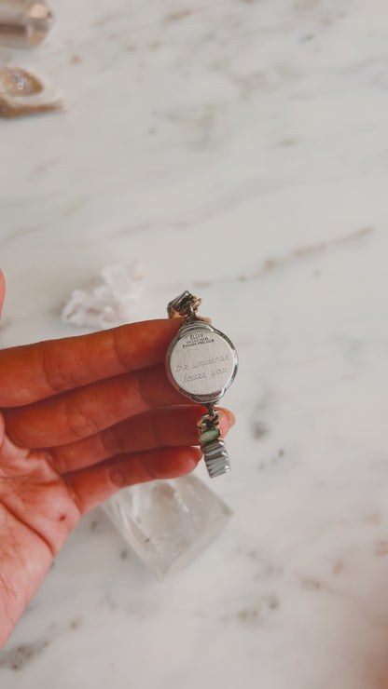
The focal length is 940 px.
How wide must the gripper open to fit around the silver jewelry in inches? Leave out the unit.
0.8
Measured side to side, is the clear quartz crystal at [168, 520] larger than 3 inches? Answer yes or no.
no
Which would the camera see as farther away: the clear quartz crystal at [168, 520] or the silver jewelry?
clear quartz crystal
